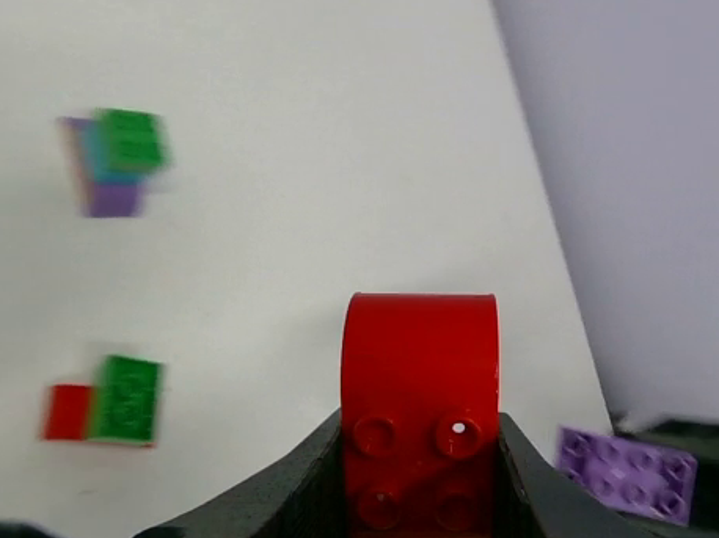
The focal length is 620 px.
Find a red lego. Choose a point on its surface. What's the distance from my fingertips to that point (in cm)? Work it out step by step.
Where the fingertips would meet: at (422, 419), depth ≈ 14.9 cm
Red lego: at (419, 353), depth ≈ 12.2 cm
Ahead = object depth - fingertip depth = 12.2 - 14.9 = -2.7 cm
Right of the fingertips ≈ 0.1 cm
Down from the fingertips ≈ -1.6 cm
Straight-line distance = √(ahead² + right² + down²) = √((-2.7)² + 0.1² + (-1.6)²) = 3.1 cm
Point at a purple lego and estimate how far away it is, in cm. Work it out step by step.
Location: (639, 479)
Edges: (558, 462), (693, 490)
Span in the image = √((693 - 558)² + (490 - 462)²) = 138 px
Real span ≈ 6.4 cm
Distance = focal length · real span / span in the image = 620 · 6.4 / 138 = 28.8 cm
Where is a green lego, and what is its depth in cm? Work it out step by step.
Location: (126, 392)
Edges: (120, 443), (129, 359)
Span in the image = √((129 - 120)² + (443 - 359)²) = 84 px
Real span ≈ 4.9 cm
Distance = focal length · real span / span in the image = 620 · 4.9 / 84 = 36.2 cm
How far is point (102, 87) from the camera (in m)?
0.401
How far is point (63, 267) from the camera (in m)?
0.367
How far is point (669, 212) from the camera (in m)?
0.804
